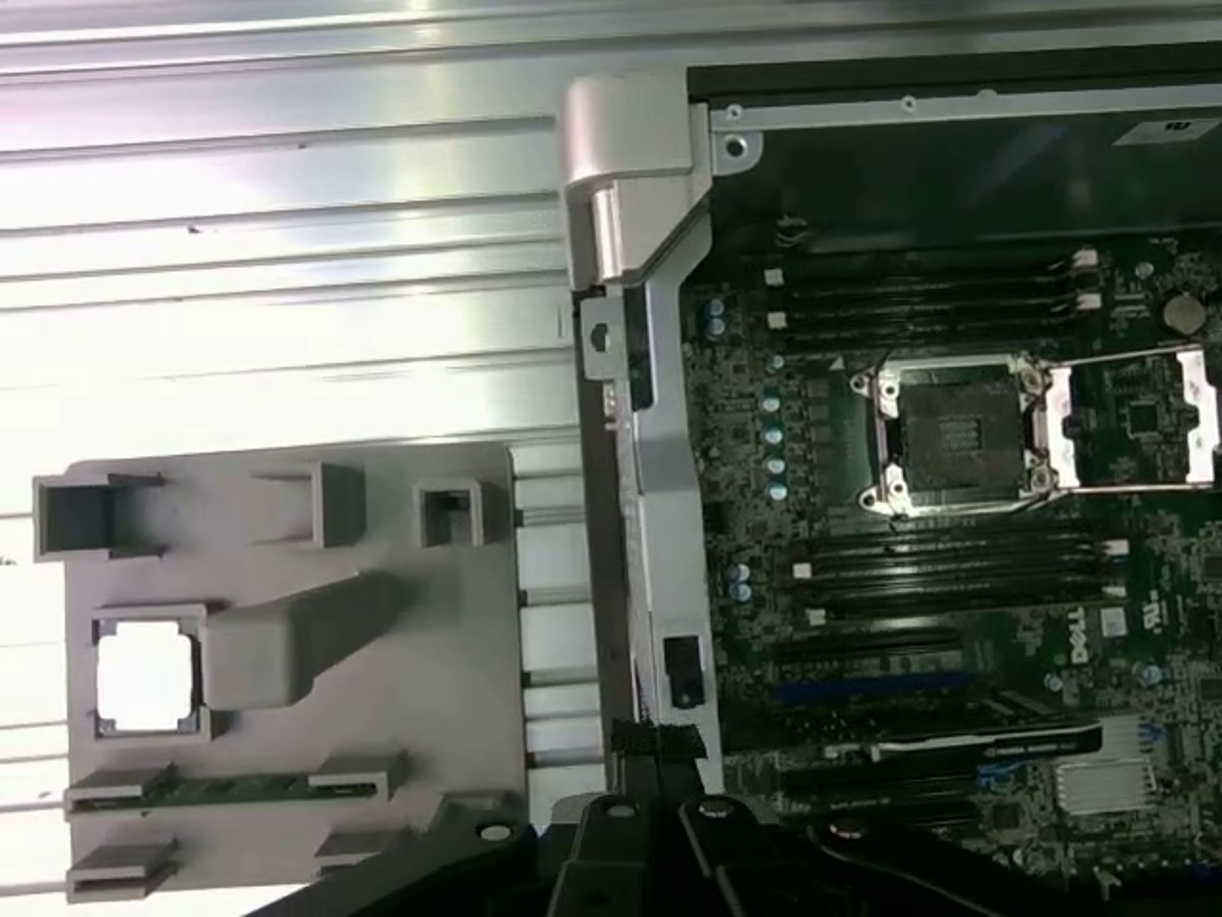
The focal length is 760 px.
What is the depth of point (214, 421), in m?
0.372
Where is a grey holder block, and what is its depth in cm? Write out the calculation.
Position in the image: (264, 650)
Endpoints: (292, 596), (314, 679)
Size in pixels = √((314 − 292)² + (679 − 596)²) = 86 px
Actual size ≈ 2.8 cm
Distance = focal length × actual size ÷ size in pixels = 760 × 2.8 ÷ 86 = 24.7 cm
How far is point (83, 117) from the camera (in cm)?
37.6
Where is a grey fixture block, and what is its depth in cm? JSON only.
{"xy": [121, 870], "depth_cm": 33.4}
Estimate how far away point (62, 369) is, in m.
0.372
